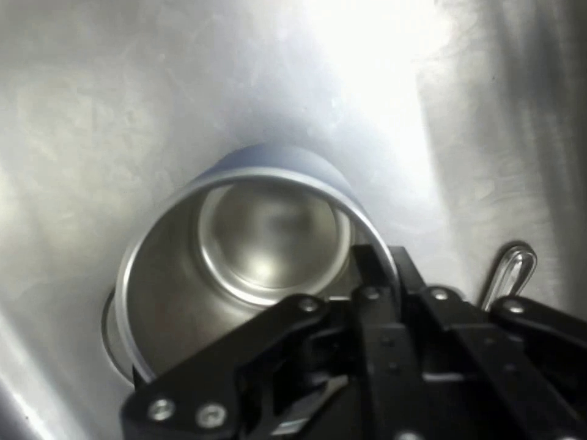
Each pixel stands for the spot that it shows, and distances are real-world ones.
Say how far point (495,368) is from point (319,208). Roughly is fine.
14 cm
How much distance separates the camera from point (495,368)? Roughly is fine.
9 cm
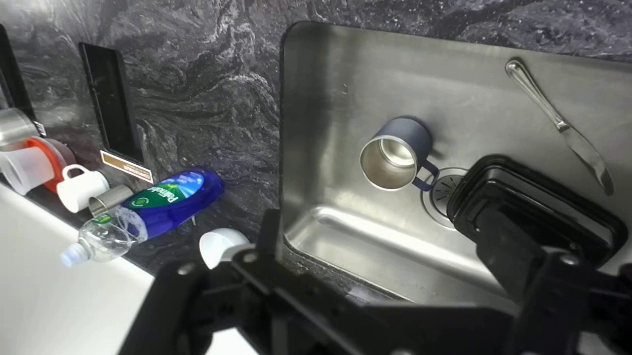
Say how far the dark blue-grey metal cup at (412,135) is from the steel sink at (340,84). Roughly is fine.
17 cm
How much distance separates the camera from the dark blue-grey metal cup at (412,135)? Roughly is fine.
54 cm
